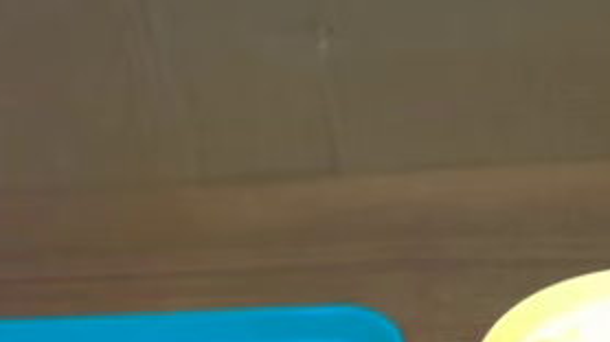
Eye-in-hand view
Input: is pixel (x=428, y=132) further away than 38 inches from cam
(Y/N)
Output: N.
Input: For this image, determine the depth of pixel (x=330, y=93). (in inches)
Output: 25.0
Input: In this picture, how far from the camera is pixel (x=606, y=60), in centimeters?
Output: 55.3
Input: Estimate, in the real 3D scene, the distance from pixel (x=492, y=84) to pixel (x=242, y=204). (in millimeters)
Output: 237
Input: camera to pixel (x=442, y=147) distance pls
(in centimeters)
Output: 62.4
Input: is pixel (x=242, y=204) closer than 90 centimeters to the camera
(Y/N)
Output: Y.
